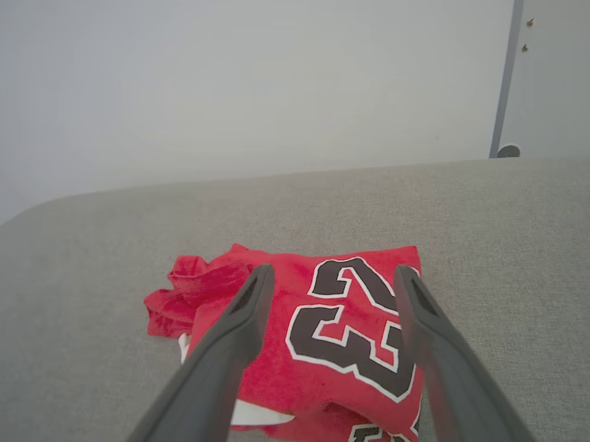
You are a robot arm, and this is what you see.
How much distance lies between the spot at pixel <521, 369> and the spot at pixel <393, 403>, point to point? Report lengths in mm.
Taking depth into account, the spot at pixel <521, 369> and the spot at pixel <393, 403> are 90 mm apart.
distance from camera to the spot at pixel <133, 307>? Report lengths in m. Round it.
From the lens, the spot at pixel <133, 307> is about 0.31 m away.
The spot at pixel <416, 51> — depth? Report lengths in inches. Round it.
In this image, the depth of the spot at pixel <416, 51> is roughly 19 in.
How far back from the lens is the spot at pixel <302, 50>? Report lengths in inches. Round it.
Looking through the camera, the spot at pixel <302, 50> is about 21 in away.
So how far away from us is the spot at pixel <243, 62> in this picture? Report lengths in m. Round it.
From the viewpoint of this photo, the spot at pixel <243, 62> is 0.58 m away.
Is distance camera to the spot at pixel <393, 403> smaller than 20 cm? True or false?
true
